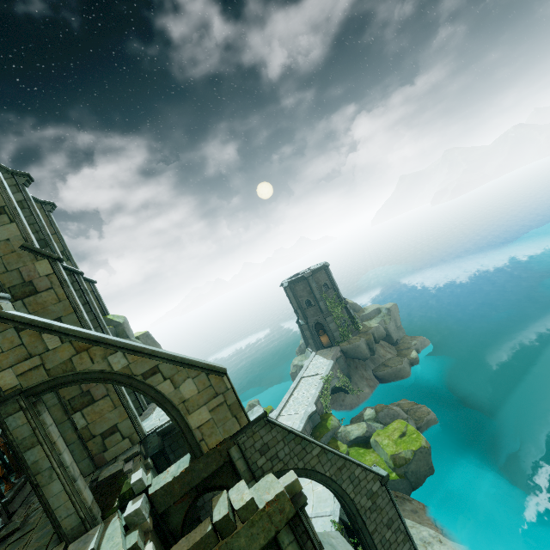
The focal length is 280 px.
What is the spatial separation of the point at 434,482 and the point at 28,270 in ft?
90.5

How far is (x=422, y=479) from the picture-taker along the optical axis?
59.4 ft

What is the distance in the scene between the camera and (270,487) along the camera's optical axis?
273 inches

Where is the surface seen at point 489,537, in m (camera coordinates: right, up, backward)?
(11.74, -14.38, -15.06)

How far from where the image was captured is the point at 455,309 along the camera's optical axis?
5716 centimetres

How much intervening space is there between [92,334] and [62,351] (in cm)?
92

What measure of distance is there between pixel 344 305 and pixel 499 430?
61.1 ft

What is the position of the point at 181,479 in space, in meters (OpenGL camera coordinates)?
(-3.19, -7.02, -9.41)

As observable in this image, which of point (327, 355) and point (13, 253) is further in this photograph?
point (327, 355)

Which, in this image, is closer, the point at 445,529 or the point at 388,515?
the point at 388,515

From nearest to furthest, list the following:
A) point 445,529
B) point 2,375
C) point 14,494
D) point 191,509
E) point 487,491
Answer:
point 2,375 < point 191,509 < point 14,494 < point 445,529 < point 487,491

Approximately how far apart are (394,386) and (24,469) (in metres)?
32.5

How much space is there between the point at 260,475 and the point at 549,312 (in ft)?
154

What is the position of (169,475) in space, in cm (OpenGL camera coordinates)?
(-367, -699, -959)

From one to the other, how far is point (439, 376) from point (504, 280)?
37.3 meters

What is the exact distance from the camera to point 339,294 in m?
36.0

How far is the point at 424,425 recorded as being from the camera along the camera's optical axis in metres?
22.7

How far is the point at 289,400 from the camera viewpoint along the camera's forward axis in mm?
27031

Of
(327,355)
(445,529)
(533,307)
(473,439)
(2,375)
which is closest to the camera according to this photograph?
(2,375)

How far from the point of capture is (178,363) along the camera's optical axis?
992cm

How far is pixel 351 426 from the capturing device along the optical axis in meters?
22.6

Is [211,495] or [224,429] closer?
[224,429]

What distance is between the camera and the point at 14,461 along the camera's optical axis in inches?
512
